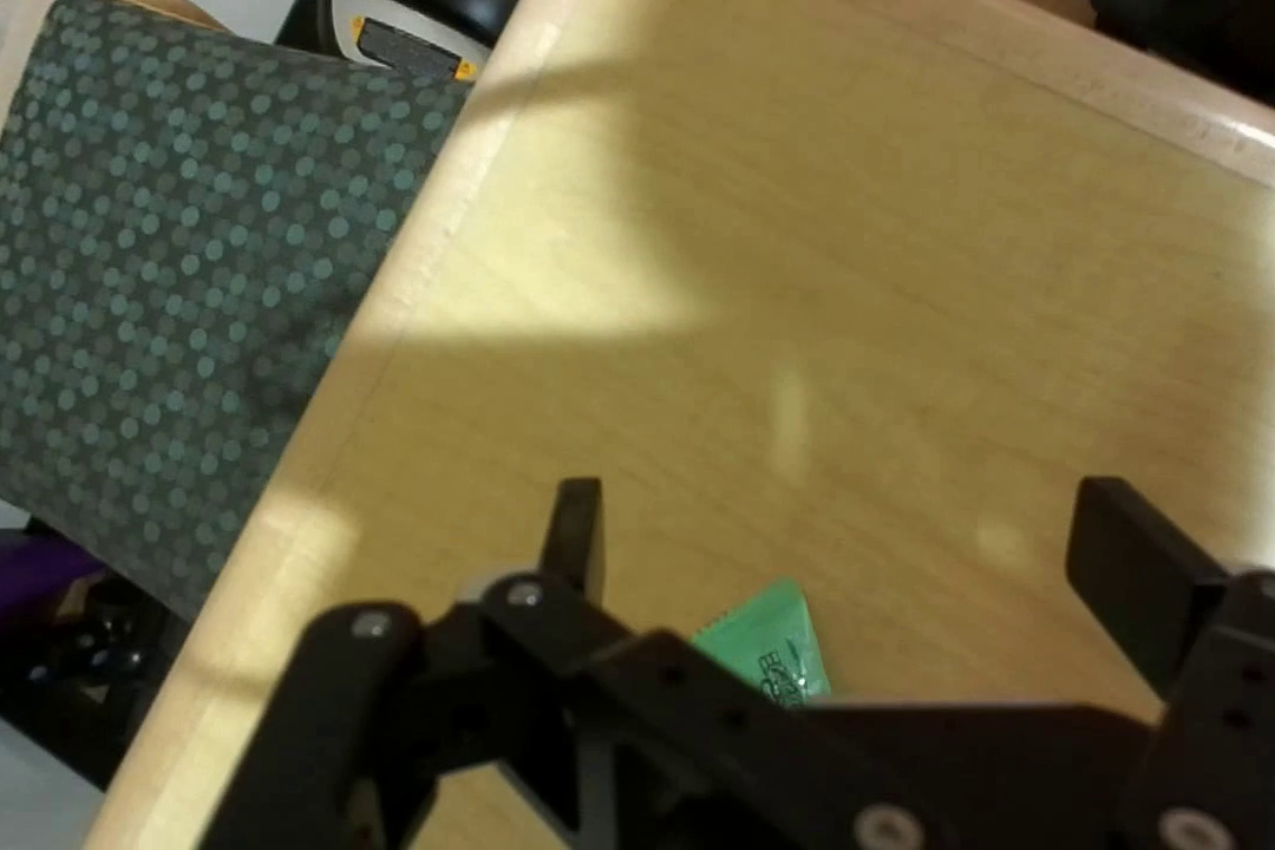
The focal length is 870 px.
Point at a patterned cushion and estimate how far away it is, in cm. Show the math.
Pixel: (216, 157)
Endpoints: (24, 506), (261, 47)
Apparent span = sqrt((261 - 24)^2 + (506 - 47)^2) = 517 px
Real span: about 37.1 cm
Depth = focal length * real span / apparent span = 870 * 37.1 / 517 = 62.4 cm
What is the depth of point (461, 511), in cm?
25.5
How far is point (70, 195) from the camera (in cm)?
61.6
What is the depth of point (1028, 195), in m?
0.231
